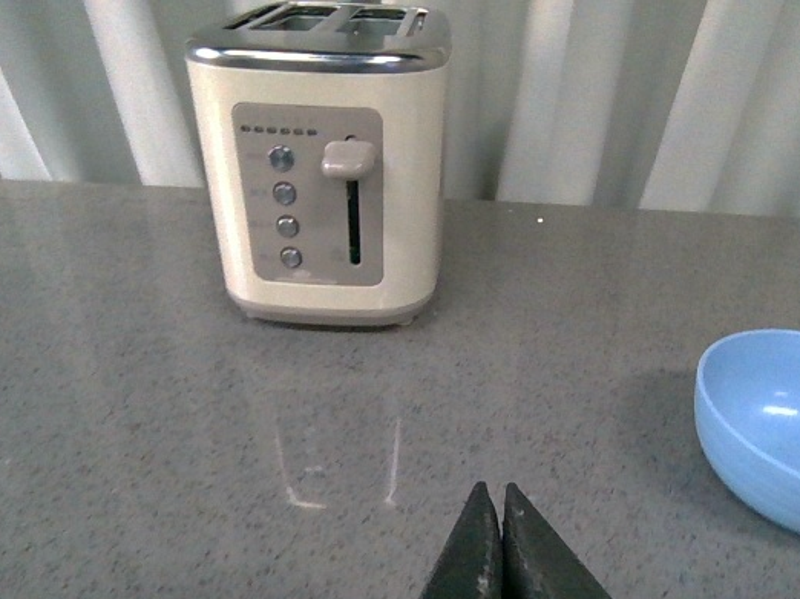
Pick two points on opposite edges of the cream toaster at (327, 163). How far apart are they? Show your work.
Physical size ≈ 14.1 cm
Opposite edges: (204, 163), (440, 163)
Size in pixels = 440 - 204 = 236 px
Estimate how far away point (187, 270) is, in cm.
51.0
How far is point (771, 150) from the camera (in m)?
0.625
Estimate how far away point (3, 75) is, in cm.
58.6
